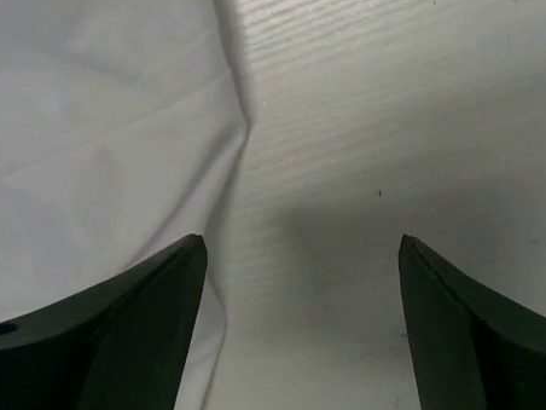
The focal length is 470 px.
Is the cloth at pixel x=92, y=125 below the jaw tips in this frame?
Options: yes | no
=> no
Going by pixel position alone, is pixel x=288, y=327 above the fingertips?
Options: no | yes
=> no
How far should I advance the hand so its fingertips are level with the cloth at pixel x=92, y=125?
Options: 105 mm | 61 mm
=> 61 mm
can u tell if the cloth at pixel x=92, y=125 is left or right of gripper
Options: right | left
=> left
